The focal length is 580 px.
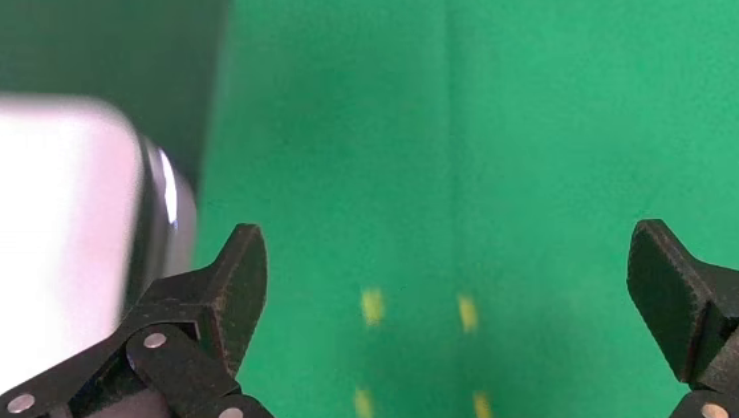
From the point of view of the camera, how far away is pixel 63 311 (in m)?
0.399

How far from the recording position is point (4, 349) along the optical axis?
0.395 m

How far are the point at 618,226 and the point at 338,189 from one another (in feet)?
0.630

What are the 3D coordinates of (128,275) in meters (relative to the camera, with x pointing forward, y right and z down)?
(0.402, -0.162, 0.045)

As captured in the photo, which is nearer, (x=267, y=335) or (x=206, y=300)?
(x=206, y=300)

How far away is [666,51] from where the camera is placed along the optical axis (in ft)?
1.362

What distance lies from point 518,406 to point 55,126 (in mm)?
382

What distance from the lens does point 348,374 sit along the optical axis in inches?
14.40

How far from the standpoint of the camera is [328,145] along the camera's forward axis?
1.358 ft

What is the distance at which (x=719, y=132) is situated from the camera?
39.2 centimetres

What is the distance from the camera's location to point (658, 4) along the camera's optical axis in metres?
0.428

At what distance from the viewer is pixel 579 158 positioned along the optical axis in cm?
39.5

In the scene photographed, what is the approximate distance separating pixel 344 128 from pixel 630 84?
211 mm

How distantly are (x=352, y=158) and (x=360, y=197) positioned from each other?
2.9cm

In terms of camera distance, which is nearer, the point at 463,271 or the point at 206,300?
the point at 206,300

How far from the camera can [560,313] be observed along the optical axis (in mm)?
365

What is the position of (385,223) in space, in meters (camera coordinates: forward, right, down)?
(0.393, 0.011, 0.010)

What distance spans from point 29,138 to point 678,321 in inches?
18.04

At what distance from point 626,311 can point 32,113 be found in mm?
447

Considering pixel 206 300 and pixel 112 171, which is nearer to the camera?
pixel 206 300

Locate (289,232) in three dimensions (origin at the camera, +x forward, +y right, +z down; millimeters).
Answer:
(397, -53, 16)
